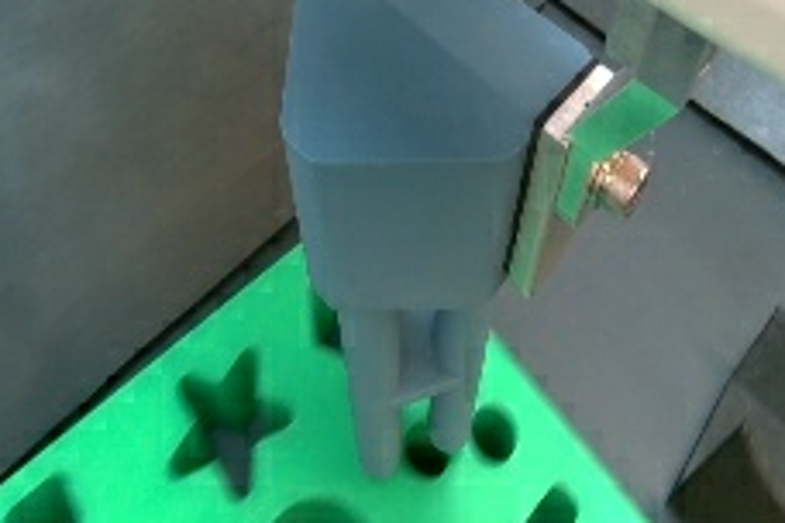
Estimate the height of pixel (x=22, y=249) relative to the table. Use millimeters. 62
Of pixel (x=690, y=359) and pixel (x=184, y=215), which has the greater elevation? pixel (x=184, y=215)
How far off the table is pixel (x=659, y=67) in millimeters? 218
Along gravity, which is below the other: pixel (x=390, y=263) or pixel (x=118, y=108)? pixel (x=118, y=108)
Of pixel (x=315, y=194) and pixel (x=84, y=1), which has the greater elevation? pixel (x=315, y=194)
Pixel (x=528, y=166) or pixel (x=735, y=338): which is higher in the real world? pixel (x=528, y=166)
